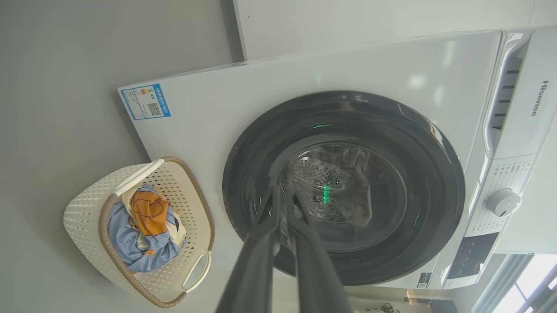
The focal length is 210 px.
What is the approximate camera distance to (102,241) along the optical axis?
12.07 inches

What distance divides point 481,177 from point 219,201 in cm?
55.0

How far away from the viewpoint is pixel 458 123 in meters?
0.347

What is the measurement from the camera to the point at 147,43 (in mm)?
561

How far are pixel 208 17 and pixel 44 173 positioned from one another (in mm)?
820

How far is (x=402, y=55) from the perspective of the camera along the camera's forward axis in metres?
0.322

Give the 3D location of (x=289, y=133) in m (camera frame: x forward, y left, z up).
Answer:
(0.398, -0.020, 0.060)

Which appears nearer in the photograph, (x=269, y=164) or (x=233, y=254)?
(x=269, y=164)

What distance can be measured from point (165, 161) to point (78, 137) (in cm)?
16.5

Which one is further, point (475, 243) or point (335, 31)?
point (335, 31)

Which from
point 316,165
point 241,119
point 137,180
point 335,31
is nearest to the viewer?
point 137,180

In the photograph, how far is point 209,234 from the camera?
56.4 centimetres

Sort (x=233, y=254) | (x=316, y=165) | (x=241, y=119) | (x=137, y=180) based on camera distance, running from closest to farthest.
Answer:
(x=137, y=180), (x=241, y=119), (x=316, y=165), (x=233, y=254)

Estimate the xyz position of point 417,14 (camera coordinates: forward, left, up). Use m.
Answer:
(0.732, -0.490, 0.536)

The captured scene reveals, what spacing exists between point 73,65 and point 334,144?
1.710 feet

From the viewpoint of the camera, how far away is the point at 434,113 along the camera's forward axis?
0.349 m

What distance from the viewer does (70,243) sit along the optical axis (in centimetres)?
37.2

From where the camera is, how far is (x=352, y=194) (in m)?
0.505

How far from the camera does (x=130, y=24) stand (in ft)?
1.668

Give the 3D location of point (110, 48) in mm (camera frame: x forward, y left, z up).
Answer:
(460, 370, 260)

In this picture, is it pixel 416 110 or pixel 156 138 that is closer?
pixel 416 110

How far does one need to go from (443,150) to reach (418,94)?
0.102m

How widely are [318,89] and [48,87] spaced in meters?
0.463
